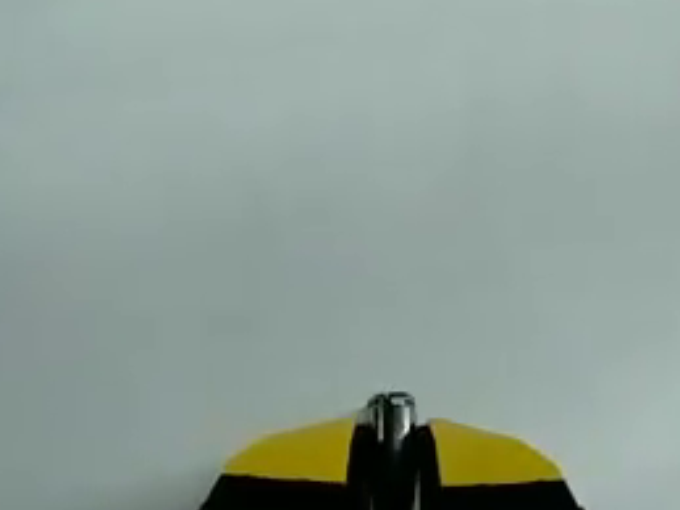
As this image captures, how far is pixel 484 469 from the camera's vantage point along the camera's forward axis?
3.40 inches

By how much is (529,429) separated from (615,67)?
0.576 feet

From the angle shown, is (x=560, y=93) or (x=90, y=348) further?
(x=560, y=93)

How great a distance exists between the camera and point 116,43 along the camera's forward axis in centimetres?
20.9

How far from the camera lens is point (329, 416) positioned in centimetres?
13.6

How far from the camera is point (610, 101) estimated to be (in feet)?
0.679

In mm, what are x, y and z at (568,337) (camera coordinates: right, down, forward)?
(64, 25, 149)

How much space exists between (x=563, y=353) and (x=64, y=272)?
0.146m

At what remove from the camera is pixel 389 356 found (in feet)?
0.477

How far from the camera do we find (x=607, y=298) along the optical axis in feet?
0.513

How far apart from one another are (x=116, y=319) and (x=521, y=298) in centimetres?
11.5

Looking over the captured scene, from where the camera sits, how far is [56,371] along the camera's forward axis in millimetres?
136

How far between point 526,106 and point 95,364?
0.175m

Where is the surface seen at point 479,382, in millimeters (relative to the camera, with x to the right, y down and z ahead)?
(36, 35, 142)

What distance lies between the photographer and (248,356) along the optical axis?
0.471 ft

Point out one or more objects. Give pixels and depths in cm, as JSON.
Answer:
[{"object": "short metal pin", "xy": [392, 416], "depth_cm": 12.4}]

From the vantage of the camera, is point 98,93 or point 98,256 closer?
point 98,256

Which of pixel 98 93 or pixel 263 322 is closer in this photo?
pixel 263 322
